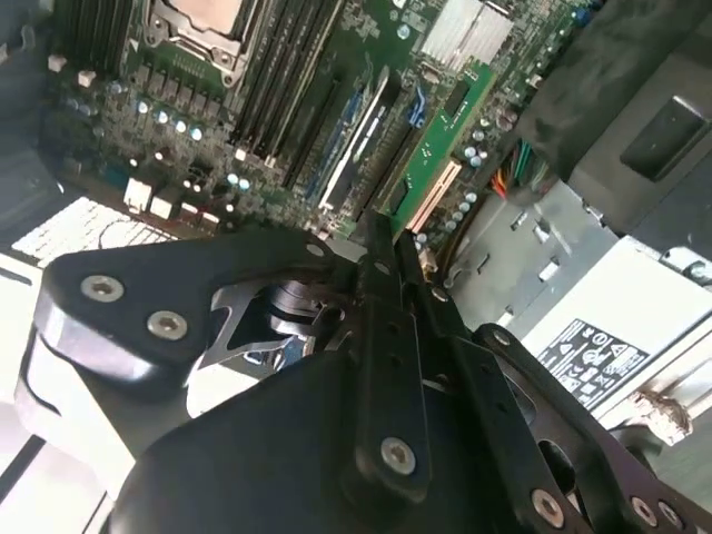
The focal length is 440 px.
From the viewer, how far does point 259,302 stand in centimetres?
11.2

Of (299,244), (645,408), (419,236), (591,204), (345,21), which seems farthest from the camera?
(645,408)

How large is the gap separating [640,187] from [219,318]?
7.23 inches

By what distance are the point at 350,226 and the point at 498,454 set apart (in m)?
0.298

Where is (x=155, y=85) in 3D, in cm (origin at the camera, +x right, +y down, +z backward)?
(-14.0, -12.6, -30.8)

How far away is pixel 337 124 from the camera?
319 mm

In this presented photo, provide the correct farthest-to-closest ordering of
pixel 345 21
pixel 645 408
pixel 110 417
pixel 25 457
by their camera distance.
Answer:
1. pixel 25 457
2. pixel 645 408
3. pixel 345 21
4. pixel 110 417

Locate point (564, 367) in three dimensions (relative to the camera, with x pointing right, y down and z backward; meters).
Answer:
(0.114, 0.056, -0.238)

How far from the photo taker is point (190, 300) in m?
0.082

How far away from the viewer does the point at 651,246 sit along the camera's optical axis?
19.4 centimetres

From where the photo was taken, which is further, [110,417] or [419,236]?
[419,236]

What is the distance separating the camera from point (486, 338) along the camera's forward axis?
0.121 meters

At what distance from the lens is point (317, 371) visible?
84mm

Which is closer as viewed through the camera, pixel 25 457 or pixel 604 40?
pixel 604 40

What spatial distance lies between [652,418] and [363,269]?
488mm

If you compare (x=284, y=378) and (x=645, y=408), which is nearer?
(x=284, y=378)

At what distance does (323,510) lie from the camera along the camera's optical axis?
0.060 meters

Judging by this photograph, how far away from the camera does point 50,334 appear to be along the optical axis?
0.070 meters

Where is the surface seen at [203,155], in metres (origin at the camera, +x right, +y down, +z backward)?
(-0.117, -0.084, -0.339)

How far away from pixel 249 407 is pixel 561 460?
2.87 inches

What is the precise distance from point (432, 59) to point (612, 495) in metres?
0.277

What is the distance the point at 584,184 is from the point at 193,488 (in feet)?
0.687

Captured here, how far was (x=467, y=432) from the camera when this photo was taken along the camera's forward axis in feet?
0.276
